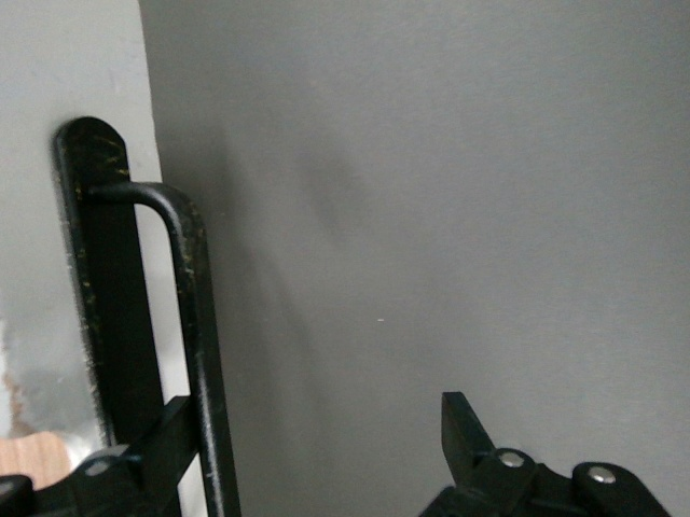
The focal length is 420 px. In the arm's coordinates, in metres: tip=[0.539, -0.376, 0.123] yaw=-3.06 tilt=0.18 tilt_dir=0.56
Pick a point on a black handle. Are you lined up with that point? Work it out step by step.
Black handle: at (194, 345)
Where the gripper would land: (363, 319)
Error right in the picture ≈ -0.034 m
Error up in the picture ≈ 0.041 m (measured parallel to the ground, though from here the point appears below the landing spot)
Picture right, in the arm's axes = (cos(yaw), sin(yaw)) = (cos(-3.06), sin(-3.06)) = (-0.997, -0.082)
Picture up, in the arm's axes = (-sin(yaw), cos(yaw)) = (0.082, -0.997)
Move = error right · picture right + error up · picture up = -0.034 · (-0.997, -0.082) + 0.041 · (0.082, -0.997) = (0.037, -0.038) m
New position = tip + move = (0.539, -0.376) + (0.037, -0.038) = (0.576, -0.414) m
Length of the move = √(0.037² + (-0.038)²) = 0.053 m
Lined up (within 0.02 m)? 0.053 ≥ 0.02, so no
